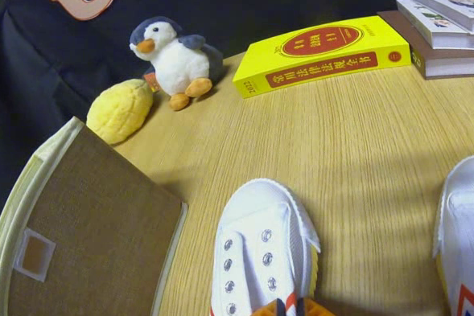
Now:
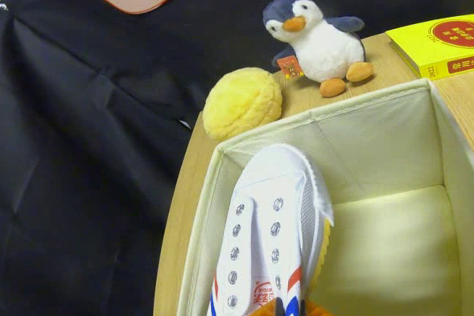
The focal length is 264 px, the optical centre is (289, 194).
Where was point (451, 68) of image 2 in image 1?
[273, 82]
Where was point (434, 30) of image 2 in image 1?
[291, 39]
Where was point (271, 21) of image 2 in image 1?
[131, 43]
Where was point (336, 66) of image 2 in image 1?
[177, 82]
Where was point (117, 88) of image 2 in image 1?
[63, 81]
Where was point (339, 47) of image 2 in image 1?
[180, 65]
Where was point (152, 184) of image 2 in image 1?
hidden
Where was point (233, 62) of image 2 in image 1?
hidden
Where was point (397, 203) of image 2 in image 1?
hidden
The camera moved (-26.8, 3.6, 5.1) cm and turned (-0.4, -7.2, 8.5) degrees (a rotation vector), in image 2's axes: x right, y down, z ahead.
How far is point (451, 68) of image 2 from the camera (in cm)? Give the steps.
In image 1: (273, 82)
Lens distortion: too large to triangulate
Estimated depth ≈ 31.8 cm
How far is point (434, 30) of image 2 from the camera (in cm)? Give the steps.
In image 1: (291, 39)
Lens distortion: too large to triangulate
Estimated depth ≈ 34.9 cm
